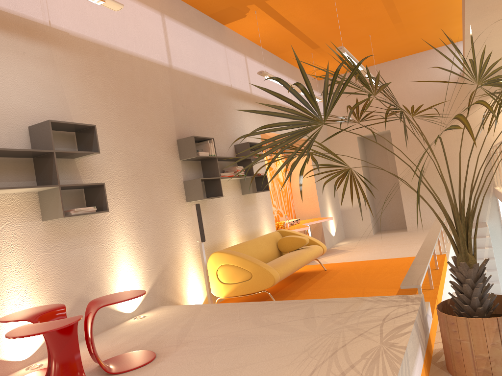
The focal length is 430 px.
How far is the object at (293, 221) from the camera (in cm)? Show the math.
Opposite edges: (285, 222), (300, 220)
Actual span ≈ 31.4 cm
Span in pixels = √((300 - 285)² + (222 - 220)²) = 15 px
Depth = focal length · actual span / span in pixels = 430 · 31.4 / 15 = 900.1 cm
